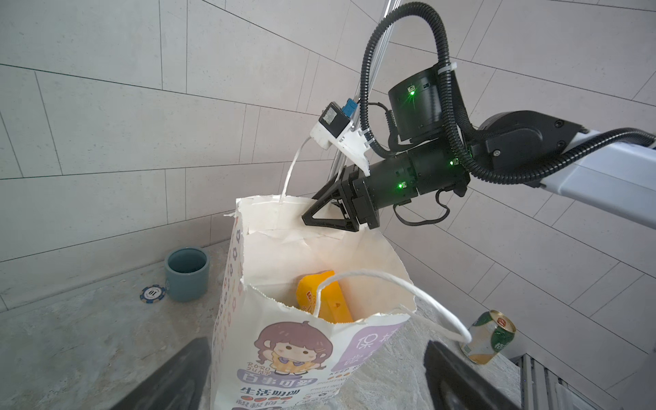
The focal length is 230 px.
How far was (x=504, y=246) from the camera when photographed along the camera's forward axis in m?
0.607

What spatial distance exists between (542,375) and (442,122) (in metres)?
0.731

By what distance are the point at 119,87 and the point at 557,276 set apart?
95.9 centimetres

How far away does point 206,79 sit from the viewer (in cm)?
43.2

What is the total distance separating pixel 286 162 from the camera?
69.9cm

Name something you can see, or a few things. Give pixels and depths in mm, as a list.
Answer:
- yellow-orange packet (331, 301): 397 mm

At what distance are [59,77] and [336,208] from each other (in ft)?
1.329

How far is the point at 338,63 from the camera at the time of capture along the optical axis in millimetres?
649

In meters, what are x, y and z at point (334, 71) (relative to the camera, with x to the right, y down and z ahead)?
(0.048, -0.389, 0.653)

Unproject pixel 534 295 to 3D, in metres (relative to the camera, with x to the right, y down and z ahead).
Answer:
(0.558, 0.187, 0.587)

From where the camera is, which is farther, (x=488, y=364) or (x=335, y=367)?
(x=488, y=364)

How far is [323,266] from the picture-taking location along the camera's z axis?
427mm

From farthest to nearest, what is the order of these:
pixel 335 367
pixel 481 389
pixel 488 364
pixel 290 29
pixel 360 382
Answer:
pixel 488 364, pixel 290 29, pixel 360 382, pixel 335 367, pixel 481 389

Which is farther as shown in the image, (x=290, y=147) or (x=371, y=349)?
(x=290, y=147)

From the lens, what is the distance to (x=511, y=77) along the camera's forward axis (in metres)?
0.541

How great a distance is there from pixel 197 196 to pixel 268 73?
30.7cm

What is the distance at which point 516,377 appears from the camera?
1.818 feet

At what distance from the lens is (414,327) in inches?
22.77
